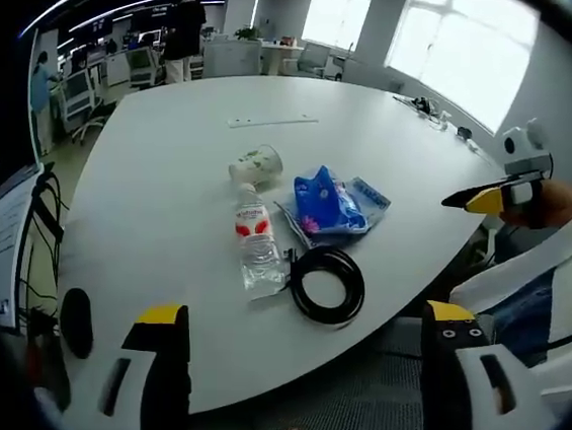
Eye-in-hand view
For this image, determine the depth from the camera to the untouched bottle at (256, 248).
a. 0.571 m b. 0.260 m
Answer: b
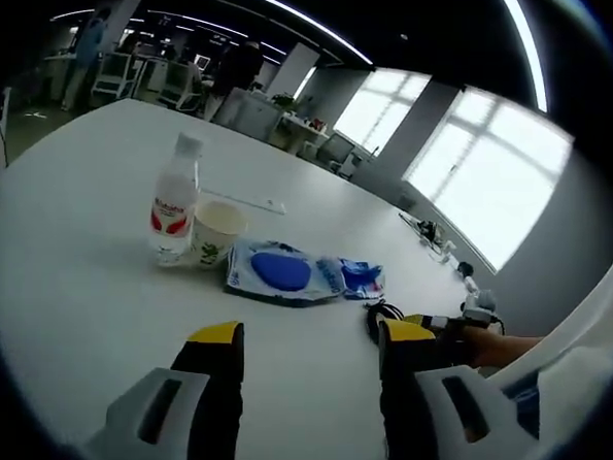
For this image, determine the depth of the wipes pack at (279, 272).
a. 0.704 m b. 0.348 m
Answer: b
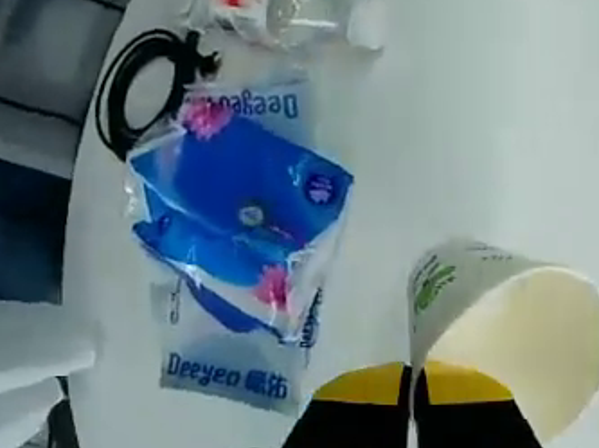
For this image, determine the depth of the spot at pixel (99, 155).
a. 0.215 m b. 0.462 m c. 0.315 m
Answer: c
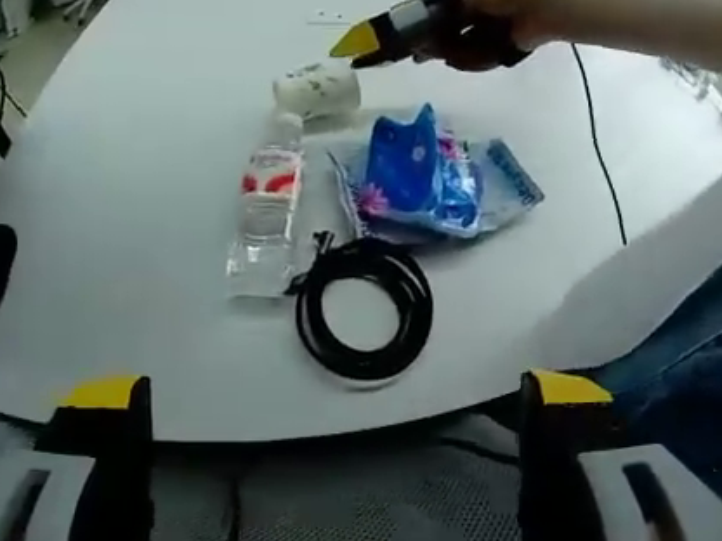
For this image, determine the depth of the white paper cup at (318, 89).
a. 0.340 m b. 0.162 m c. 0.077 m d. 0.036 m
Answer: a
